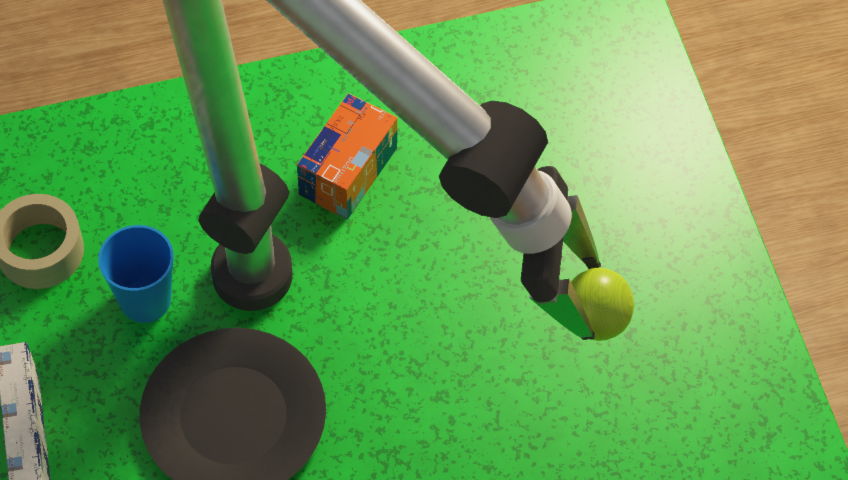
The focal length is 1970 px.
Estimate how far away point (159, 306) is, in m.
2.31
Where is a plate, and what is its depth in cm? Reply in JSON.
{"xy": [233, 408], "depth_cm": 228.3}
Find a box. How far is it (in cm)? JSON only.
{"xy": [347, 156], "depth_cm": 237.3}
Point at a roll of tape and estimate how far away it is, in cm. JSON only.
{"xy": [50, 264], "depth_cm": 232.1}
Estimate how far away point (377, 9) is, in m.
3.43
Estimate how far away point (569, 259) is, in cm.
239.2
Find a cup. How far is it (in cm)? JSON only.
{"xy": [138, 269], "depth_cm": 234.7}
